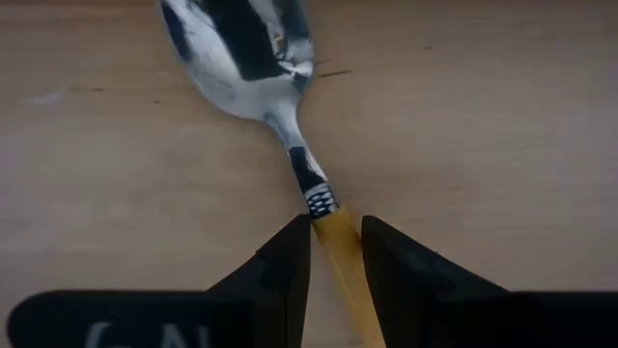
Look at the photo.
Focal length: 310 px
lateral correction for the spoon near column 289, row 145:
Left.
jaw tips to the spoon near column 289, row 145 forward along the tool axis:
12 millimeters.
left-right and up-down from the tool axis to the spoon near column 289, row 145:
Left by 18 millimeters; up by 28 millimeters.
